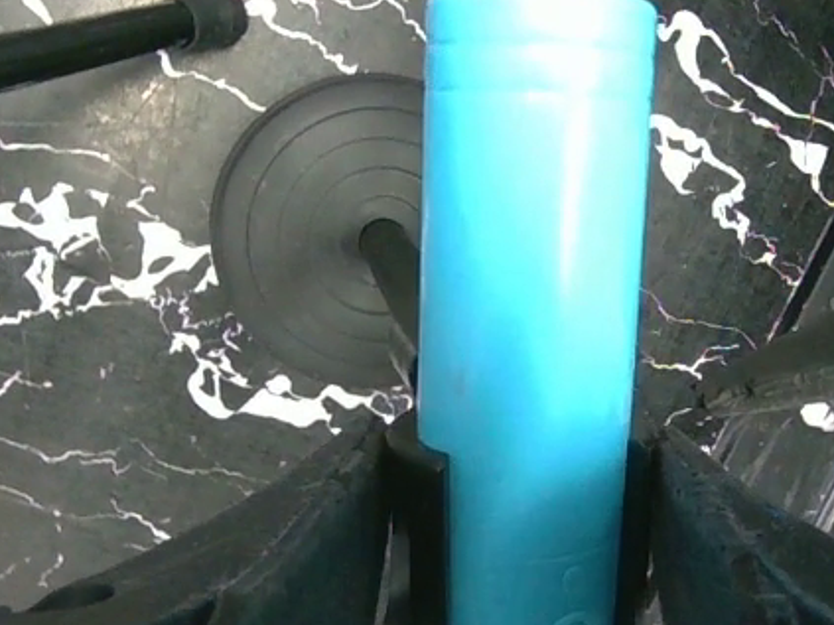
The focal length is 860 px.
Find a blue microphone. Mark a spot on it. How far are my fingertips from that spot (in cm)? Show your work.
Where the fingertips would meet: pixel (515, 431), depth ≈ 14.9 cm
Blue microphone: pixel (527, 243), depth ≈ 11.0 cm
Ahead = object depth - fingertip depth = 11.0 - 14.9 = -3.9 cm
Right of the fingertips ≈ 0.2 cm
Down from the fingertips ≈ -2.9 cm
Total distance = sqrt(ahead^2 + right^2 + down^2) = sqrt((-3.9)^2 + 0.2^2 + (-2.9)^2) = 4.9 cm
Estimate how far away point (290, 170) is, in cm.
29.9
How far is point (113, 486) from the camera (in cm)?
30.6
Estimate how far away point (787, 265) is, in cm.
37.3
